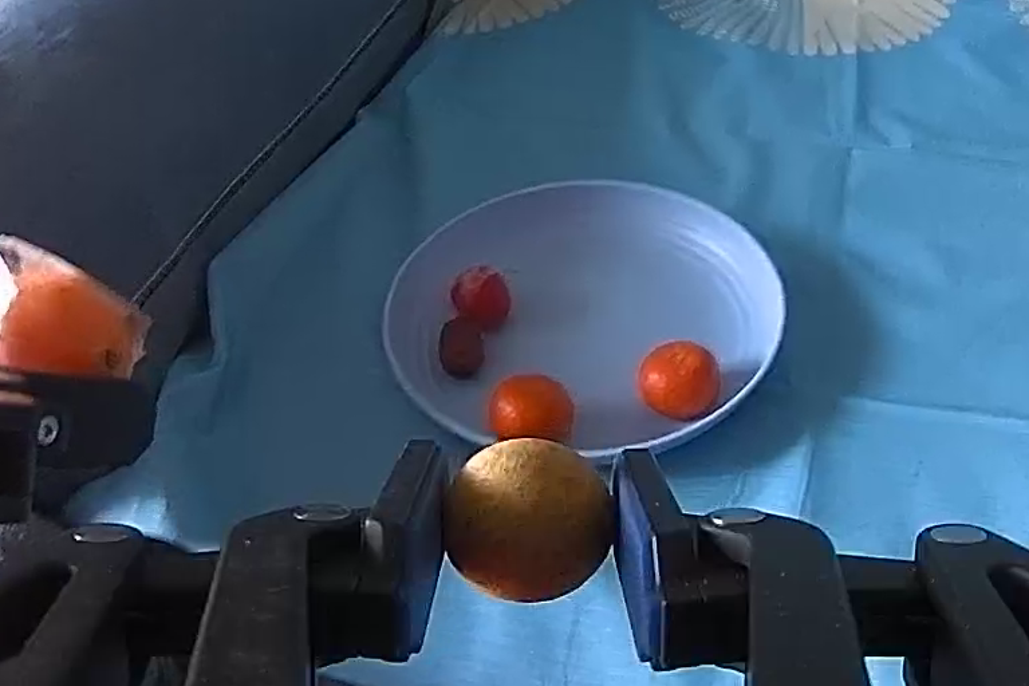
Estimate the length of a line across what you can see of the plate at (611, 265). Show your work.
Actual span ≈ 19.7 cm
Opposite edges: (388, 292), (778, 340)
Span in the image = sqrt((778 - 388)^2 + (340 - 292)^2) = 393 px
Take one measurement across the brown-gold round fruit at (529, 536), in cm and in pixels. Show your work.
Actual span ≈ 2.2 cm
Opposite edges: (529, 438), (529, 602)
Span in the image = 602 - 438 = 164 px
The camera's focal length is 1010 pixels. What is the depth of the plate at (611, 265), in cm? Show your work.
Distance from the camera = focal length * actual span / span in the image = 1010 * 19.7 / 393 = 50.6 cm
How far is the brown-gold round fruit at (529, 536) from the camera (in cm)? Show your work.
Distance from the camera = focal length * actual span / span in the image = 1010 * 2.2 / 164 = 13.5 cm
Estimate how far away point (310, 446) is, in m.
0.461
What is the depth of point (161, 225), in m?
0.517
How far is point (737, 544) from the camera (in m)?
0.098
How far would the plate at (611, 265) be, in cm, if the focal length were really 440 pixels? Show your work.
Distance from the camera = focal length * actual span / span in the image = 440 * 19.7 / 393 = 22.1 cm
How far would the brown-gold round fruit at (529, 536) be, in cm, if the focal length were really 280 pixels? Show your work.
Distance from the camera = focal length * actual span / span in the image = 280 * 2.2 / 164 = 3.8 cm
